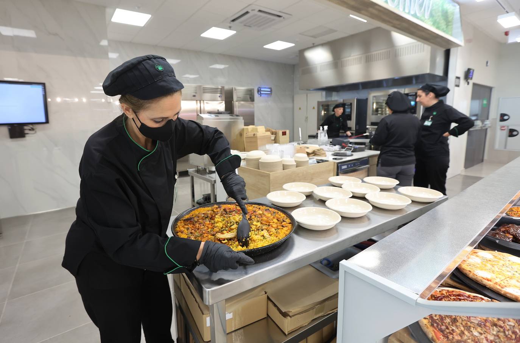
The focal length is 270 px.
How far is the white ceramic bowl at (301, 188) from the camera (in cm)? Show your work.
Edge pixels: (284, 184), (313, 192)
Physical span ≈ 21.1 cm
Apparent span = √((313 - 284)² + (192 - 184)²) = 30 px
Depth = focal length · physical span / apparent span = 270 · 21.1 / 30 = 189.9 cm
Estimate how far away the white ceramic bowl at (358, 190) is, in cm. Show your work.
Edge pixels: (342, 188), (379, 188)
Physical span ≈ 25.4 cm
Apparent span = 379 - 342 = 37 px
Depth = focal length · physical span / apparent span = 270 · 25.4 / 37 = 185.4 cm
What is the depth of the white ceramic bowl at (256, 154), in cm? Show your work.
Edge pixels: (245, 154), (265, 153)
Physical span ≈ 21.7 cm
Apparent span = √((265 - 245)² + (154 - 153)²) = 20 px
Depth = focal length · physical span / apparent span = 270 · 21.7 / 20 = 292.9 cm
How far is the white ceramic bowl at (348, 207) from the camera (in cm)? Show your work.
Edge pixels: (327, 206), (372, 206)
Physical span ≈ 25.9 cm
Apparent span = 372 - 327 = 45 px
Depth = focal length · physical span / apparent span = 270 · 25.9 / 45 = 155.4 cm
